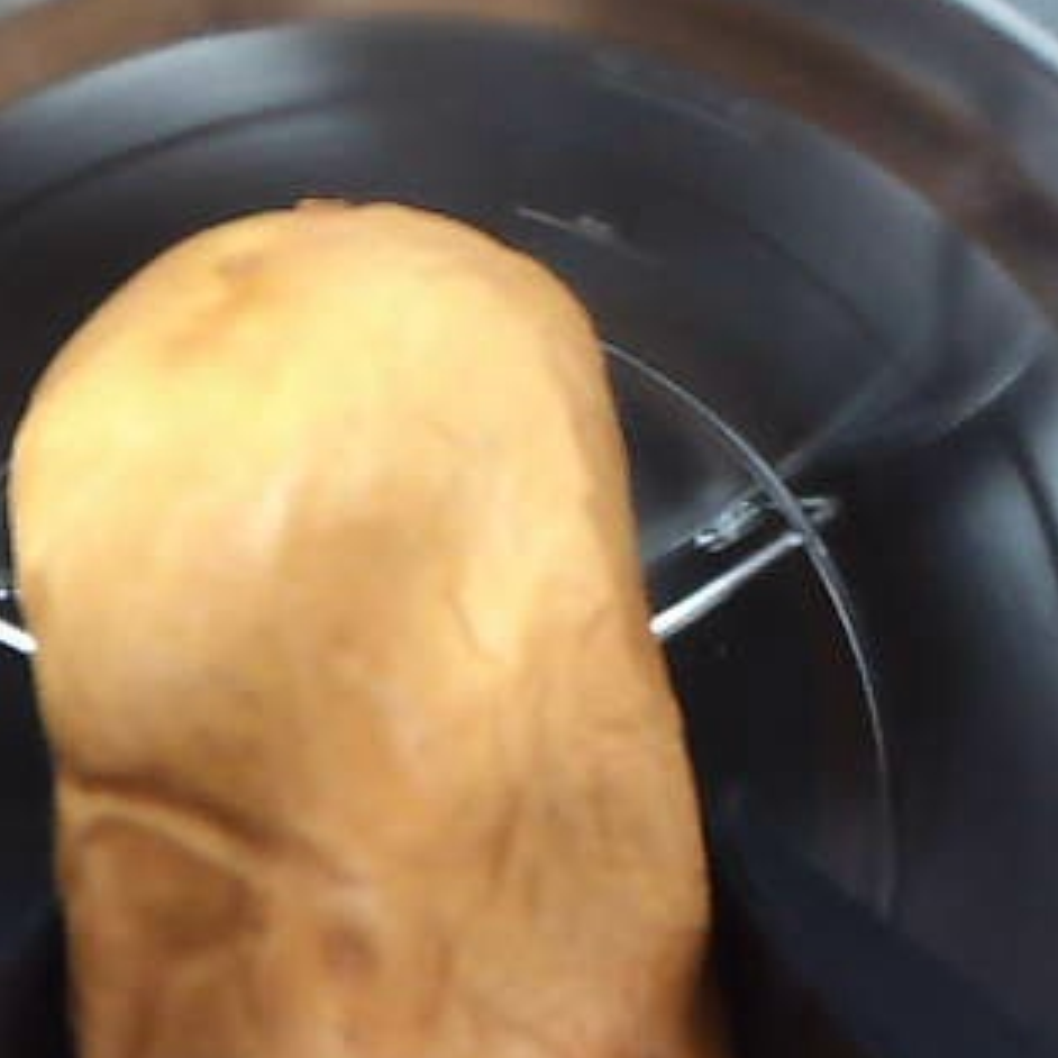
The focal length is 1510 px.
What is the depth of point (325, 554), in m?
0.102
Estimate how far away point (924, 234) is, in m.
0.115
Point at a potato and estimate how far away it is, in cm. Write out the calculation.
Location: (355, 773)
Endpoints: (56, 814), (680, 730)
Apparent size = sqrt((680 - 56)^2 + (814 - 730)^2) = 630 px
Actual size: about 4.4 cm
Distance from the camera = focal length * actual size / apparent size = 1510 * 4.4 / 630 = 10.5 cm
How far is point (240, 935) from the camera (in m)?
0.100
